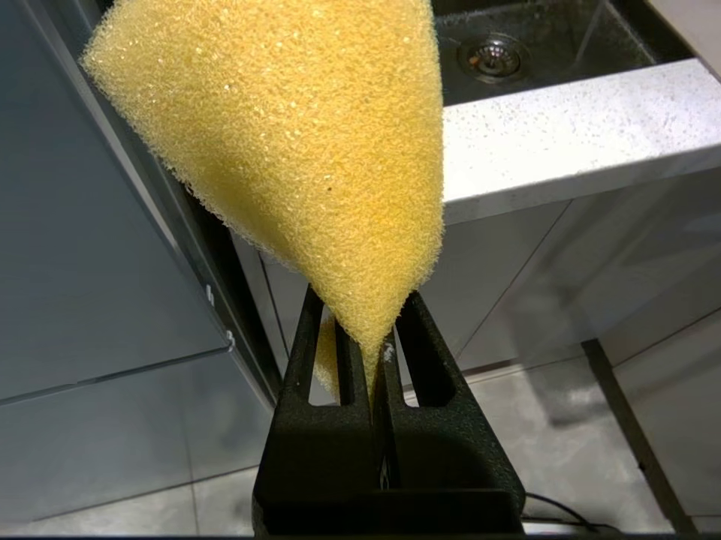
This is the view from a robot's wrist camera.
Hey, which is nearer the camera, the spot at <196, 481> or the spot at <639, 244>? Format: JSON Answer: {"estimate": "spot at <639, 244>"}
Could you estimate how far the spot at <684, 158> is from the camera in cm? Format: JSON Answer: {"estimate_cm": 45.0}
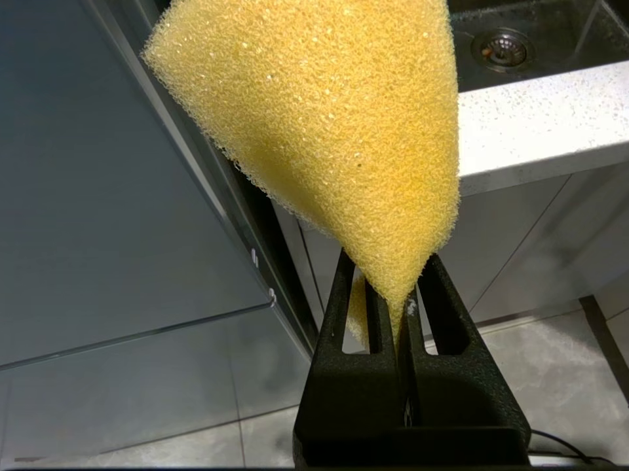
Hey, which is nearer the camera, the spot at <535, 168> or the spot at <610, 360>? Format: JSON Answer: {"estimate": "spot at <535, 168>"}
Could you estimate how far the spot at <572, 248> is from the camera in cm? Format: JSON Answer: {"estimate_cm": 64.7}
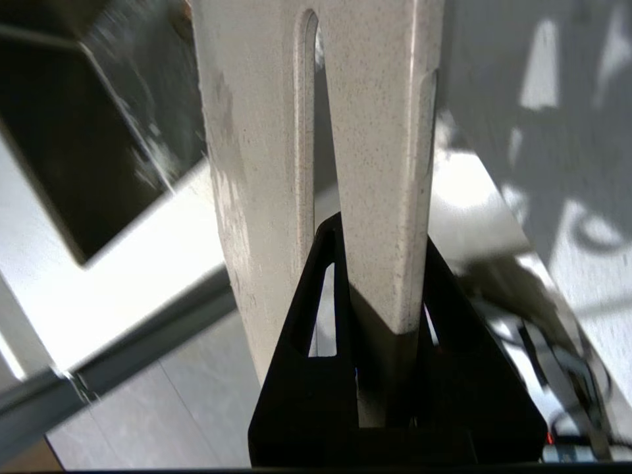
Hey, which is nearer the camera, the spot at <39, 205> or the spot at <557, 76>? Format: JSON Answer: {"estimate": "spot at <557, 76>"}
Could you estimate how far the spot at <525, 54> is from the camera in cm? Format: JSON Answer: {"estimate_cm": 31.3}
